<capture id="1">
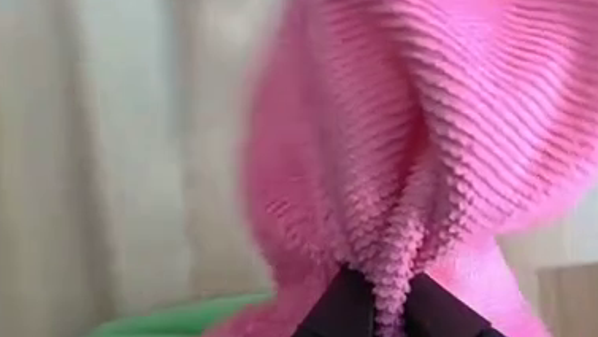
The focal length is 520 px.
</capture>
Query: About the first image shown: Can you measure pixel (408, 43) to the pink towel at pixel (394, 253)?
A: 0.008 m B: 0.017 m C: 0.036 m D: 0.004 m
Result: C
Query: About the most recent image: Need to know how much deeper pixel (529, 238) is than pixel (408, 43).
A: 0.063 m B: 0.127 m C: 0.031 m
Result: B
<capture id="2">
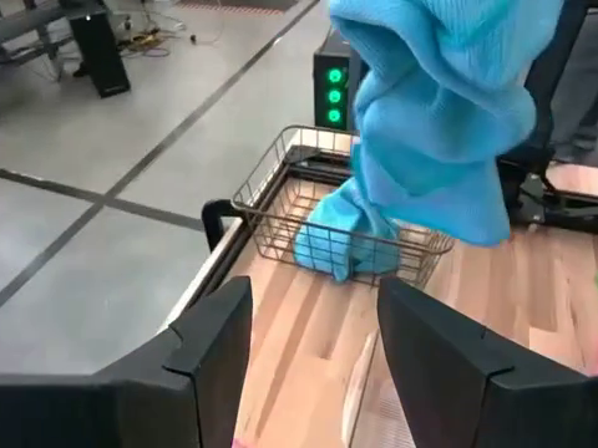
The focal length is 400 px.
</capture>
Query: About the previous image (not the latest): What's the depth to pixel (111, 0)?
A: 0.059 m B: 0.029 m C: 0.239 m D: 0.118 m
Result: C
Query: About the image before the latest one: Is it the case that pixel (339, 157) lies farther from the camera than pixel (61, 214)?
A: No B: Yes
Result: A
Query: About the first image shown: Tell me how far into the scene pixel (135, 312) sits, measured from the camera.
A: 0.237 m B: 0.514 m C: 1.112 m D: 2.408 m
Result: A
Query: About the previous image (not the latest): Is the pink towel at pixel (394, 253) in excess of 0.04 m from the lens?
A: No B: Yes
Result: B
